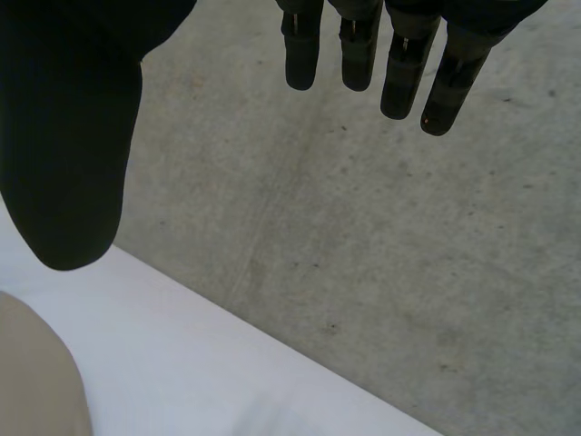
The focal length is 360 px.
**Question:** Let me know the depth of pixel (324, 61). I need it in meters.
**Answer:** 0.678 m.

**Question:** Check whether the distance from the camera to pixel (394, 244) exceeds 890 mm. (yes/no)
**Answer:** No.

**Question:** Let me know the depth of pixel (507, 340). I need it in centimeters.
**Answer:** 59.2 cm.

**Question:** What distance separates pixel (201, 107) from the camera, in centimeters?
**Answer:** 75.4 cm.

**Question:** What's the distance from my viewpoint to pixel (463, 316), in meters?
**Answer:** 0.611 m.

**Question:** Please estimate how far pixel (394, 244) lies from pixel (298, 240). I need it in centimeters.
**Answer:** 17.9 cm.

